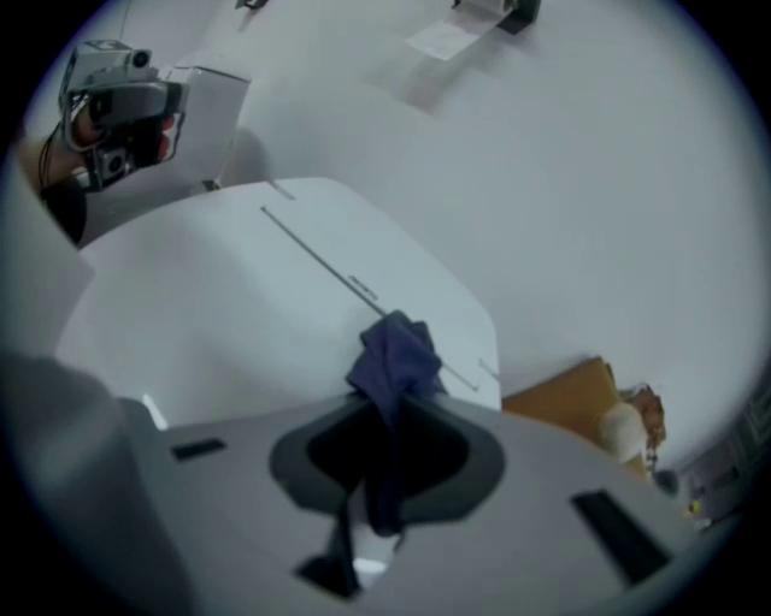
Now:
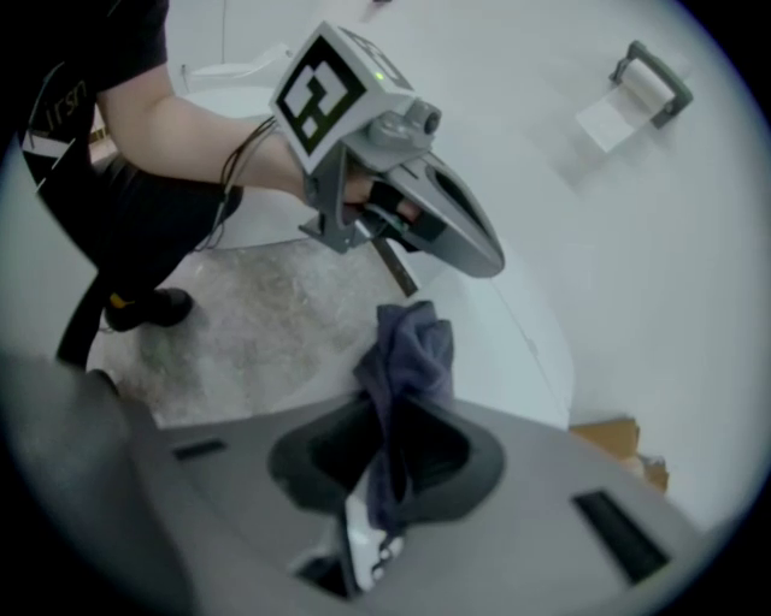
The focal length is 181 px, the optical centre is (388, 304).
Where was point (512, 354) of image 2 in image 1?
[273, 297]
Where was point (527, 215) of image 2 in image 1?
[383, 163]
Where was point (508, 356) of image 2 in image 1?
[256, 300]
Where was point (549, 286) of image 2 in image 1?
[433, 233]
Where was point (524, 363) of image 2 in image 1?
[319, 313]
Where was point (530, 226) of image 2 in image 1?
[390, 173]
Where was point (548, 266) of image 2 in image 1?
[423, 210]
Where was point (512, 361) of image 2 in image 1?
[268, 308]
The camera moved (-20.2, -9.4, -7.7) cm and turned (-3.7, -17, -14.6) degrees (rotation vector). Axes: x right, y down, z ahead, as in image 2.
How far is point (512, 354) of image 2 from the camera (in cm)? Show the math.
Match in image 1: (273, 297)
Lens distortion: too large to triangulate
Depth ≈ 20.8 cm
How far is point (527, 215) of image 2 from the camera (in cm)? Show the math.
Match in image 1: (383, 163)
Lens distortion: too large to triangulate
Depth ≈ 39.8 cm
